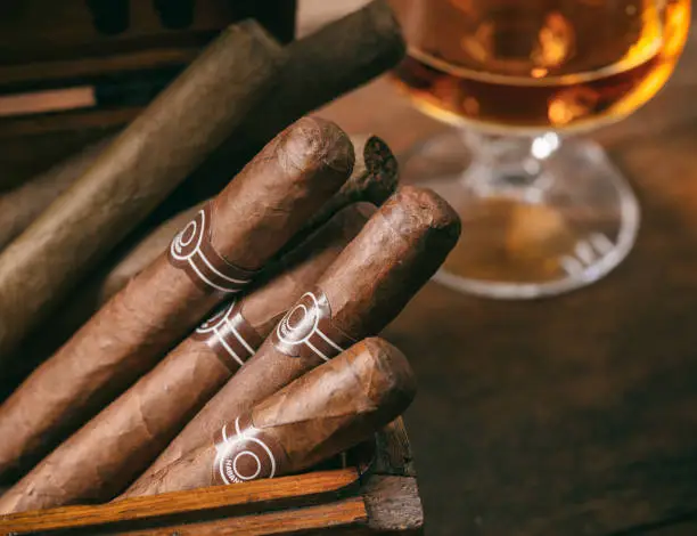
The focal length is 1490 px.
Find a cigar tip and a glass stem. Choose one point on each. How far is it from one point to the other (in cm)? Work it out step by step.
Cigar tip: at (423, 211), depth ≈ 27.6 cm
Glass stem: at (509, 164), depth ≈ 47.0 cm
Offset in the image plane ≈ 4.3 cm
Depth offset = 47.0 − 27.6 = 19.4 cm
Total distance = √(offset in the image plane² + depth offset²) = √(4.3² + 19.4²) = 19.9 cm
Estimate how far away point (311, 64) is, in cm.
33.8
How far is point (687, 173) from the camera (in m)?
0.46
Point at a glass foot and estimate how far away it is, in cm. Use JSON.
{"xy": [527, 212], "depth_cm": 45.4}
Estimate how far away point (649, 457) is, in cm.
37.4
